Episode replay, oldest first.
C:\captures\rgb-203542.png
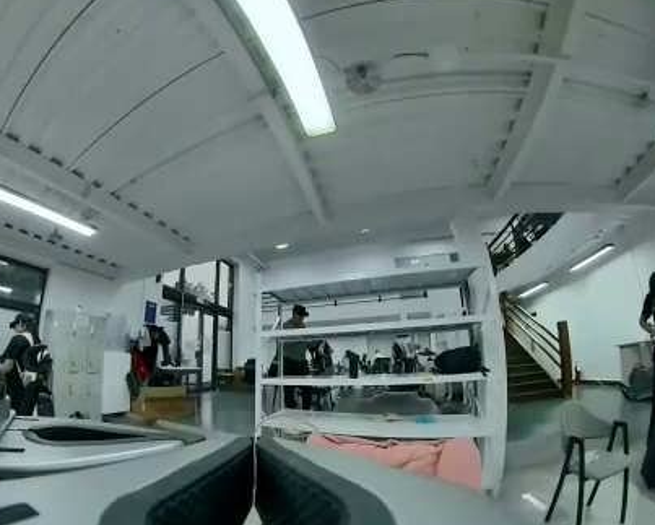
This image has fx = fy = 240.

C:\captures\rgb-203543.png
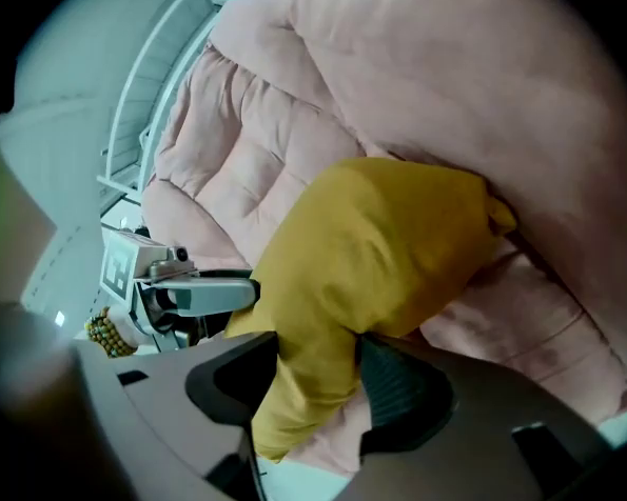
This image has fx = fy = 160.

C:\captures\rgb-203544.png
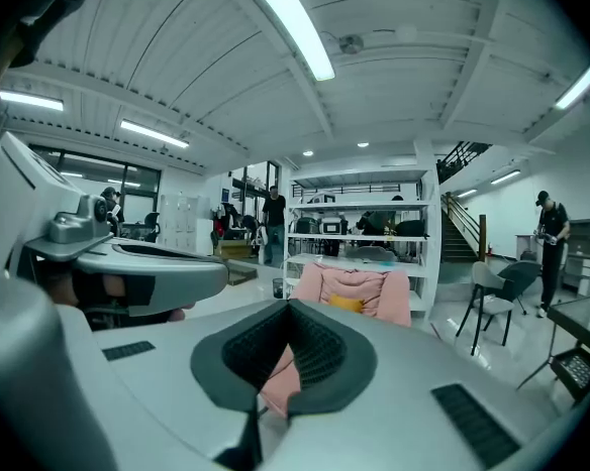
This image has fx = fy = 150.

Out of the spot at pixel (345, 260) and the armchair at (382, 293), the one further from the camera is the spot at pixel (345, 260).
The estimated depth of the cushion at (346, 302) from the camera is 2.6ft.
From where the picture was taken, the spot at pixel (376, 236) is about 5.8ft away.
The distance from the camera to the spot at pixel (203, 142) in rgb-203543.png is 0.9ft.
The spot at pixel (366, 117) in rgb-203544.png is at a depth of 6.5ft.
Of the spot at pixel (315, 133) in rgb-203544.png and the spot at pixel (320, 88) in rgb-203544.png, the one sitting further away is the spot at pixel (315, 133) in rgb-203544.png.
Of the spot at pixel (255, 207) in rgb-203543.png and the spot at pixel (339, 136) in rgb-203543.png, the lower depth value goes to the spot at pixel (339, 136) in rgb-203543.png.
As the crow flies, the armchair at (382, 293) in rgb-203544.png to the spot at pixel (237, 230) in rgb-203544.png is 14.5ft.
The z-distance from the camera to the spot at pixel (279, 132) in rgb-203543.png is 0.8ft.
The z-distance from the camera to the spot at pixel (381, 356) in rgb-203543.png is 0.2ft.
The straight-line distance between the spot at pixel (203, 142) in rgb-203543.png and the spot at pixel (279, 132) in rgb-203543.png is 0.6ft.
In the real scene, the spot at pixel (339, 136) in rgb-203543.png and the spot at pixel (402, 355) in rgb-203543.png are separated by 0.9ft, point to point.
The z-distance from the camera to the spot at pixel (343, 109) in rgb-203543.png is 0.6ft.
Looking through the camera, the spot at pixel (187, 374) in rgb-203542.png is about 12.4ft away.
